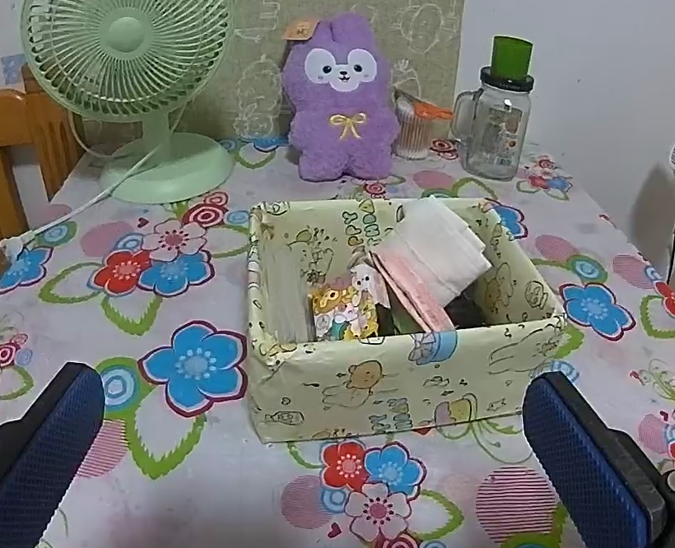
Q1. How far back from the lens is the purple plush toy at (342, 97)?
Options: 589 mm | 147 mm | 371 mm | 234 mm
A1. 589 mm

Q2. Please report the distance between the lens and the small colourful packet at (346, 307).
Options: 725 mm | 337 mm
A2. 337 mm

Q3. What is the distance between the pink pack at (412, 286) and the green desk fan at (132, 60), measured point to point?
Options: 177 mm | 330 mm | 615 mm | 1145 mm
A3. 330 mm

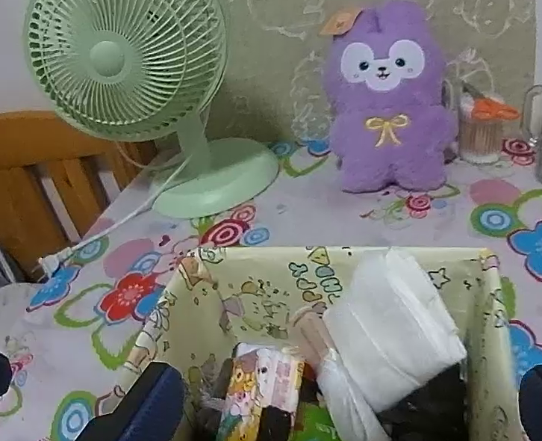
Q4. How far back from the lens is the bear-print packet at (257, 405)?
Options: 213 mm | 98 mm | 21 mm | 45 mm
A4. 213 mm

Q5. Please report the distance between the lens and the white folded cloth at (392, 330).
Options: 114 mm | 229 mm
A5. 229 mm

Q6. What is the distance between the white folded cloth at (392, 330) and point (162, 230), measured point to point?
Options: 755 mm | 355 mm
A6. 355 mm

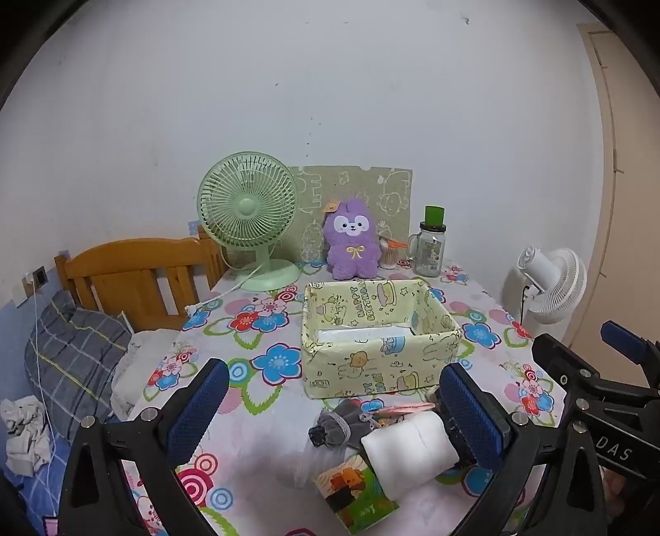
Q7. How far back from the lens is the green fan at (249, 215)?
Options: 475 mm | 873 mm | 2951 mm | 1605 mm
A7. 475 mm

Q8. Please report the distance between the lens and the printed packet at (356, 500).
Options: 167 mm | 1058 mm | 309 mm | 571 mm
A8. 167 mm

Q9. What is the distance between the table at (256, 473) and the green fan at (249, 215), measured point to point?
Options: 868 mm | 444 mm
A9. 444 mm

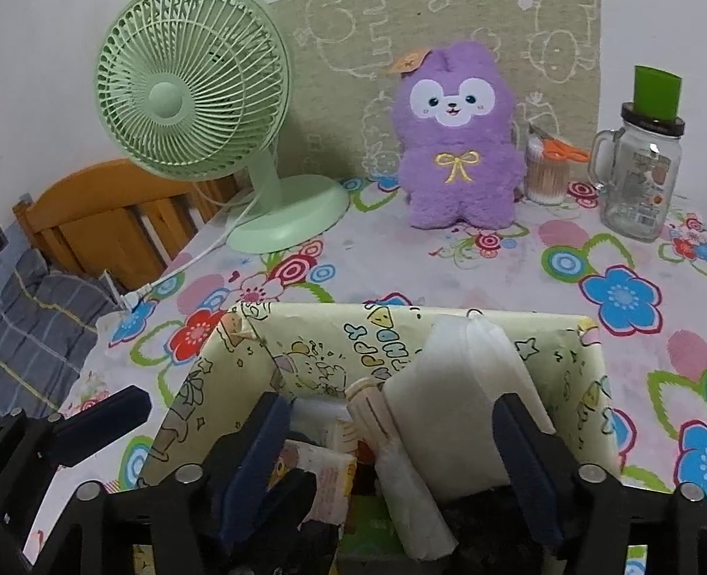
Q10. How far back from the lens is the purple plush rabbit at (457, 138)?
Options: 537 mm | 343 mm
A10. 343 mm

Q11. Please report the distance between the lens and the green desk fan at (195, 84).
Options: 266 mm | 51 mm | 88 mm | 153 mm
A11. 266 mm

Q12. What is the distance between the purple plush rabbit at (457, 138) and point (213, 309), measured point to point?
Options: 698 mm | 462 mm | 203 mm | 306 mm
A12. 306 mm

